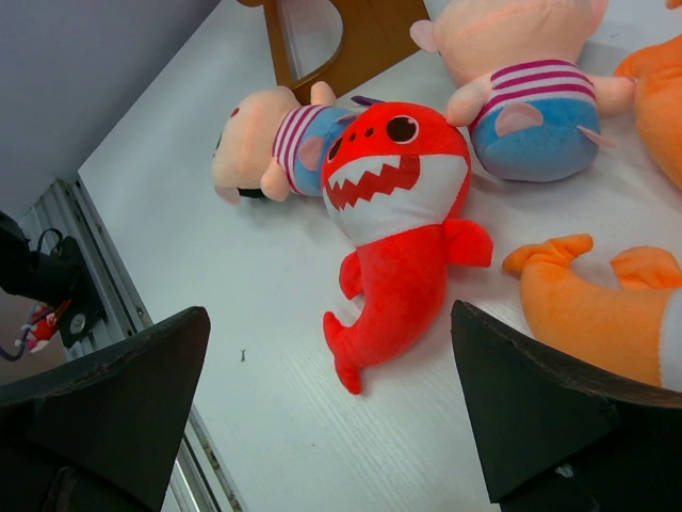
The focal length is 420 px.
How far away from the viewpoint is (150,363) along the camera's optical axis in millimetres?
105

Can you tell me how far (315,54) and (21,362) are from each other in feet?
1.923

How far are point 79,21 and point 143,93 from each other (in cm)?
13.3

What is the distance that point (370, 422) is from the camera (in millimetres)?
323

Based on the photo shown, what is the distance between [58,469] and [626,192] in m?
0.351

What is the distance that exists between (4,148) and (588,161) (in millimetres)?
854

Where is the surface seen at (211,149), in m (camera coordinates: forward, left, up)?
(0.571, 0.179, 0.148)

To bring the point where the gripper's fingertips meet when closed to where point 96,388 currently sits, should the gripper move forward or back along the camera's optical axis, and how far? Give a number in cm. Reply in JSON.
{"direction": "back", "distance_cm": 6.7}

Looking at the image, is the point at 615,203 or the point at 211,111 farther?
the point at 211,111

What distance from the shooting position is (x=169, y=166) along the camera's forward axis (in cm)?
60.5

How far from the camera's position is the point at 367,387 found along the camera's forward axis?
1.100 feet

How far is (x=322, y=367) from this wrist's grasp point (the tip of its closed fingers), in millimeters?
225

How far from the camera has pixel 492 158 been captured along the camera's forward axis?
0.298 m

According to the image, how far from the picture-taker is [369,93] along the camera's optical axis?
466 millimetres

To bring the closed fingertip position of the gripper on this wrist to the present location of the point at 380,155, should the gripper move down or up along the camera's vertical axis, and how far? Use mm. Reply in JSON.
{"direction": "up", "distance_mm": 90}

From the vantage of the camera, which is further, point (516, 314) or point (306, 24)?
point (306, 24)

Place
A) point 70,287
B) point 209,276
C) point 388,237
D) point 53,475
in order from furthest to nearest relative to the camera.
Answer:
point 70,287 > point 209,276 > point 388,237 > point 53,475

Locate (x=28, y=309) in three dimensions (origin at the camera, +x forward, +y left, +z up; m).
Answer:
(0.639, 0.483, -0.078)

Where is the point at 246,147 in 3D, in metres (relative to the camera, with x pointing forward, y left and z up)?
(0.399, 0.092, 0.106)

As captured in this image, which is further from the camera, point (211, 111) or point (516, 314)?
point (211, 111)

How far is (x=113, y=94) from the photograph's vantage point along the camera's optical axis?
0.748 m

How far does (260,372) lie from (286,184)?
177mm

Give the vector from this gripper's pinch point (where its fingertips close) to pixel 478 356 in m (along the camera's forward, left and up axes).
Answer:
(-0.031, -0.043, -0.008)

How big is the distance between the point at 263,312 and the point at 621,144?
0.337 metres

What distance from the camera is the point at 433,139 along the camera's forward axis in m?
0.292

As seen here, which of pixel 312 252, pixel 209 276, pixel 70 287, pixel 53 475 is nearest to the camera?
pixel 53 475

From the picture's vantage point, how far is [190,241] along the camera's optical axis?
0.516 m
